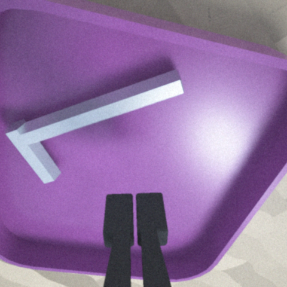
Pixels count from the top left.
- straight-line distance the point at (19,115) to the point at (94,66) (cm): 3
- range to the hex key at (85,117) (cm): 9
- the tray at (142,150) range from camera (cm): 11
